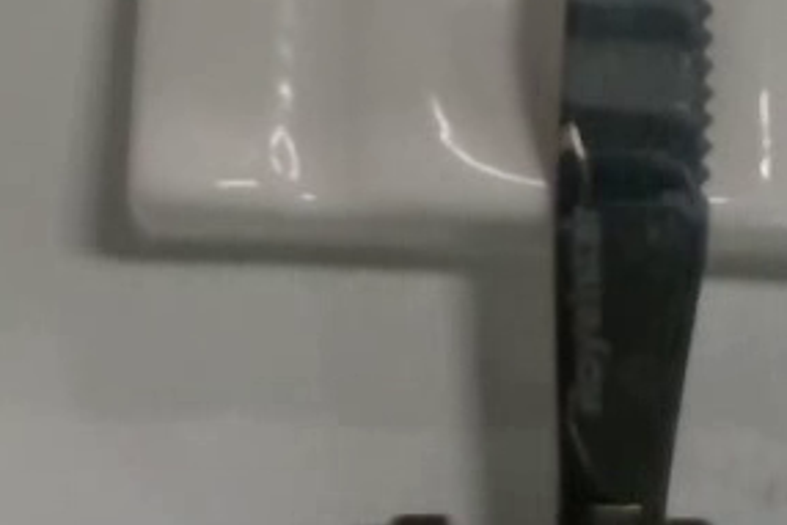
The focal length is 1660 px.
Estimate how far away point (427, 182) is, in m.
0.20
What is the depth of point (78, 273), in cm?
21.2
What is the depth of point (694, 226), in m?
0.19
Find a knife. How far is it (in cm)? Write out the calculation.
Position in the image: (631, 158)
Endpoints: (558, 271), (703, 274)
Span in pixels = √((703 − 558)² + (274 − 271)²) = 145 px
True span ≈ 1.7 cm
Depth = focal length × true span ÷ span in pixels = 1660 × 1.7 ÷ 145 = 19.5 cm
